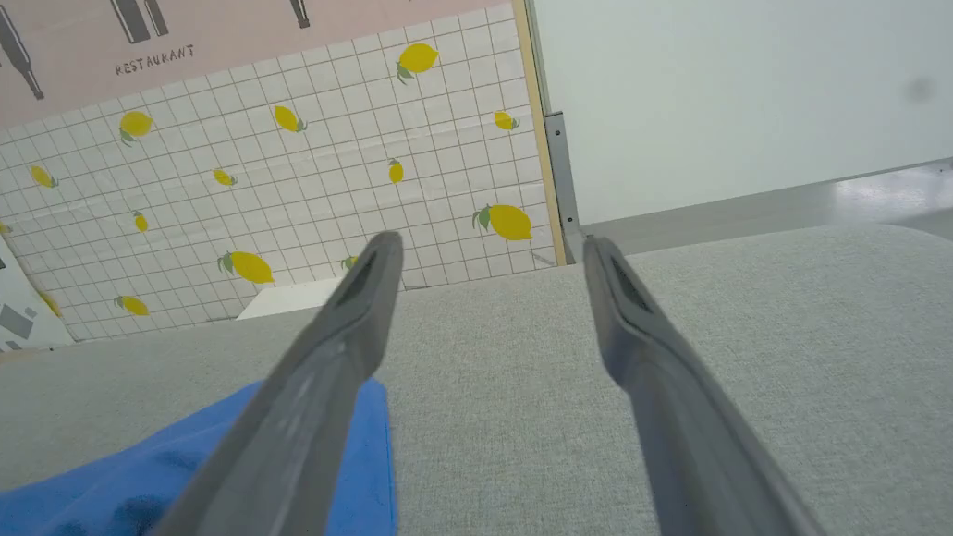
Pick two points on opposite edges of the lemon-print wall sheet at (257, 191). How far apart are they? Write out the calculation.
Physical size ≈ 47.0 cm
Edge pixels: (232, 69), (277, 285)
Apparent size = √((277 - 232)² + (285 - 69)²) = 221 px
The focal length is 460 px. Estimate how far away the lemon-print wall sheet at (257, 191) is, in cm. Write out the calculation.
Depth = focal length × physical size / apparent size = 460 × 47.0 / 221 = 97.8 cm
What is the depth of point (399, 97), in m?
0.856
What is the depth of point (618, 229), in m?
1.127
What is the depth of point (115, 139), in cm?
90.9
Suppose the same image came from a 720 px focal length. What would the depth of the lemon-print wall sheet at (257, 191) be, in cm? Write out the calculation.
Depth = focal length × physical size / apparent size = 720 × 47.0 / 221 = 153.1 cm
